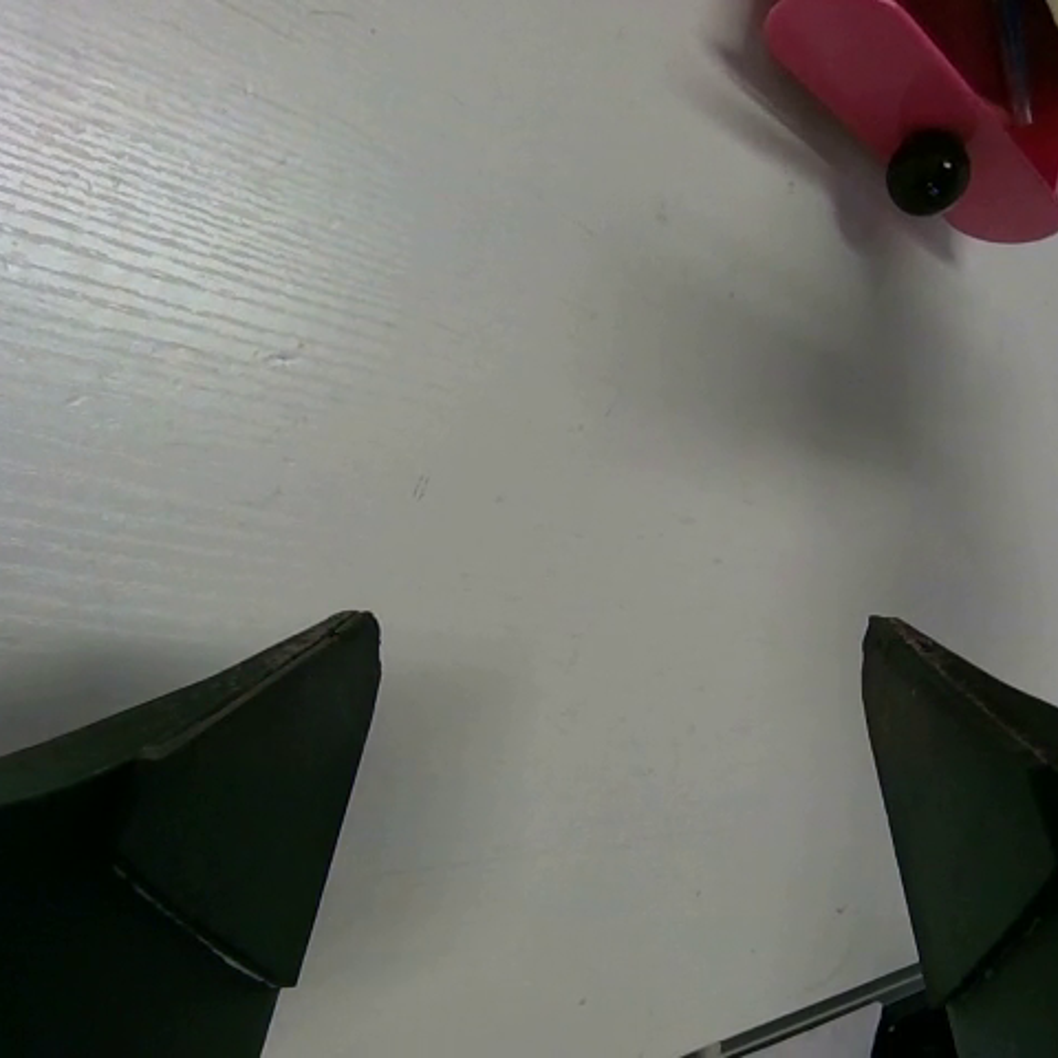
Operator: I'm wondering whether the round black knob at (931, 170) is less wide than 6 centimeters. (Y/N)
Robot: Y
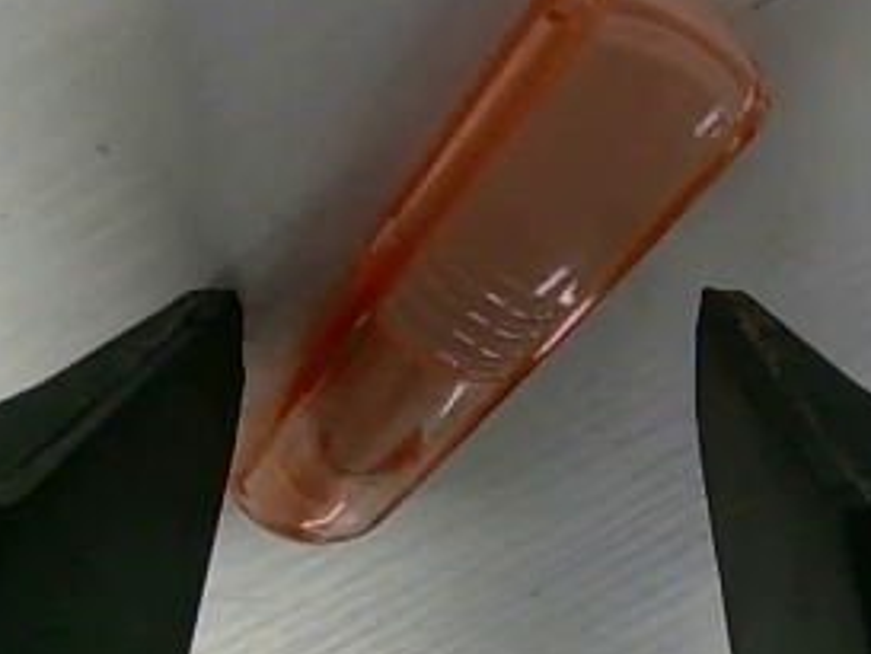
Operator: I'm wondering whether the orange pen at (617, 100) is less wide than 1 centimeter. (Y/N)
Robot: N
